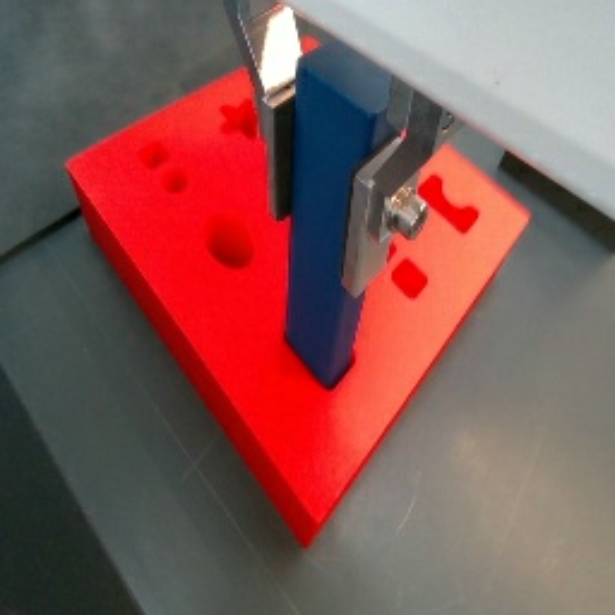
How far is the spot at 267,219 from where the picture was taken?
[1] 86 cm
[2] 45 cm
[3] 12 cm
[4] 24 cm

4

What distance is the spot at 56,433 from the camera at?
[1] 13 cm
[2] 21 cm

2

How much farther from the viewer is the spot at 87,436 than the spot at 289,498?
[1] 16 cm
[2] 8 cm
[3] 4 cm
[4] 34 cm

3

